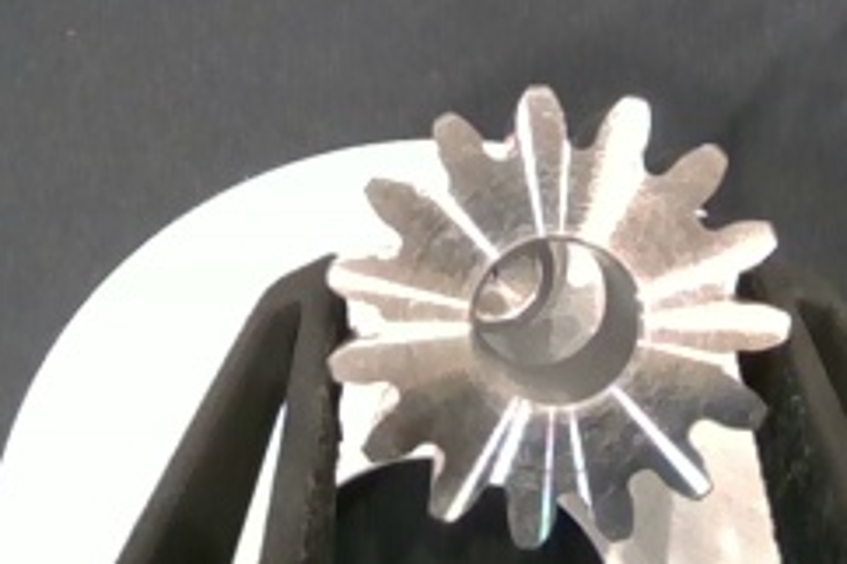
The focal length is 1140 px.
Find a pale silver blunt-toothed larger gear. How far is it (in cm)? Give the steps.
Location: (551, 320)
Endpoints: (353, 323), (773, 307)
Span in the image = √((773 − 353)² + (323 − 307)²) = 420 px
Actual span ≈ 3.8 cm
Depth = focal length × actual span ÷ span in the image = 1140 × 3.8 ÷ 420 = 10.3 cm
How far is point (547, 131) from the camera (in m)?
0.102
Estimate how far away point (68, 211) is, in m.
0.169
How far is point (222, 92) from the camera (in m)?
0.164
